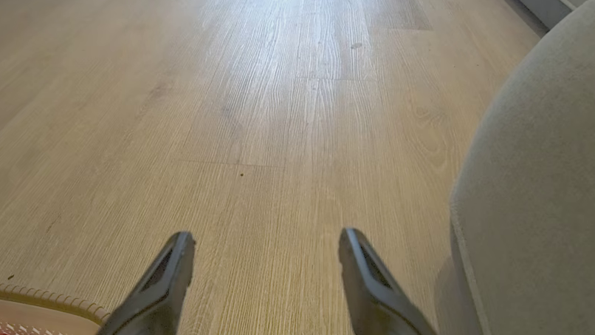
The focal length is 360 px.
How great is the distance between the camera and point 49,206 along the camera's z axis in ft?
1.71

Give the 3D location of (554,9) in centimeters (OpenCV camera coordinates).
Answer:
(63.2, -38.9, 96.2)

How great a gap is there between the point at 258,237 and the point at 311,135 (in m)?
0.24

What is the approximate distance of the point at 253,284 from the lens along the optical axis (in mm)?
443

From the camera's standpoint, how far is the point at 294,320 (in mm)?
412

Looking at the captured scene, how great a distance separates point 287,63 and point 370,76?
0.640ft

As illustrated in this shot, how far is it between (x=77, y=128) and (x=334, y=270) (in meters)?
0.55

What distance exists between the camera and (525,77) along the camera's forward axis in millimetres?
304

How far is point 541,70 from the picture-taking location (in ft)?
0.94

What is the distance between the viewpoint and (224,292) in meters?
0.43

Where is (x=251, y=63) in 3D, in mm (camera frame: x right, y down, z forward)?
(-111, -245, 874)

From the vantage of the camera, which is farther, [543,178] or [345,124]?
[345,124]

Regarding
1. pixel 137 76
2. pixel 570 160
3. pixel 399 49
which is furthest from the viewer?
pixel 399 49

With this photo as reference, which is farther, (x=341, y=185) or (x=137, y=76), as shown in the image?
(x=137, y=76)

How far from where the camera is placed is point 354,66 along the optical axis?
2.881 ft

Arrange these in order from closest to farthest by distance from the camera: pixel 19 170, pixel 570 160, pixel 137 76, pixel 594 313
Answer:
pixel 594 313
pixel 570 160
pixel 19 170
pixel 137 76

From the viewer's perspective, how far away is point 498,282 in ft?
0.94

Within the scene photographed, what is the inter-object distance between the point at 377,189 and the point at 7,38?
1096mm

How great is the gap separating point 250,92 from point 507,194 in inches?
22.74

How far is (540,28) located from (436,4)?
0.29 m

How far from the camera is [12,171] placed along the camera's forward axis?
22.63 inches

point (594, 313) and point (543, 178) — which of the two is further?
point (543, 178)

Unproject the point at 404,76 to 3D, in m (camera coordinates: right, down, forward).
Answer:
(0.236, -0.200, 0.845)
